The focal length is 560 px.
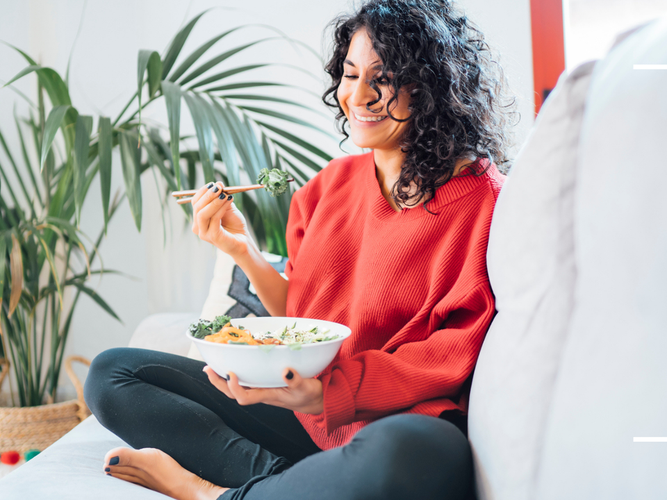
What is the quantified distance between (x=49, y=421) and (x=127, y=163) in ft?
2.22

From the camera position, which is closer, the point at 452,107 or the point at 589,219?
the point at 589,219

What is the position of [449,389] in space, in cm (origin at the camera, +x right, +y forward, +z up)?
(16, 79, -20)

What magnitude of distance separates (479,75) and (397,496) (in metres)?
0.72

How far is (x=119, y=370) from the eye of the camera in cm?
98

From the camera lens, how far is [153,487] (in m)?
0.88

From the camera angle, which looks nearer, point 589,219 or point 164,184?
point 589,219

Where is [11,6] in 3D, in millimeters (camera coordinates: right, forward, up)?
(-1003, 1710, 758)

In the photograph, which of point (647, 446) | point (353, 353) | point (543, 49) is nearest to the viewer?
point (647, 446)

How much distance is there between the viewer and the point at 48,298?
6.15ft

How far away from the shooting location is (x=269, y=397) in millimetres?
735

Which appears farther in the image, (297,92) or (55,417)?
(297,92)

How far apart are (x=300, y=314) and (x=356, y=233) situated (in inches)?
7.2

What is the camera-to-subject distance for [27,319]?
1.76 m

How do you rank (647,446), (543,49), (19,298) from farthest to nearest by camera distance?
(543,49) → (19,298) → (647,446)

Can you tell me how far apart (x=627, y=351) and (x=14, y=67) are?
1856 millimetres

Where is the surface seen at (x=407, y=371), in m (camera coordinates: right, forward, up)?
(0.10, 0.79, -0.17)

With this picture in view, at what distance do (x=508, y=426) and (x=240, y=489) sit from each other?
39 centimetres

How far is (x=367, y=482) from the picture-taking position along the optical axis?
64 centimetres

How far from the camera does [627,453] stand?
552 millimetres

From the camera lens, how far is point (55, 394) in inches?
62.1

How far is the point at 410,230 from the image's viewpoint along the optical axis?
0.93m

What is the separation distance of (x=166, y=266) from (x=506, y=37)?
137cm
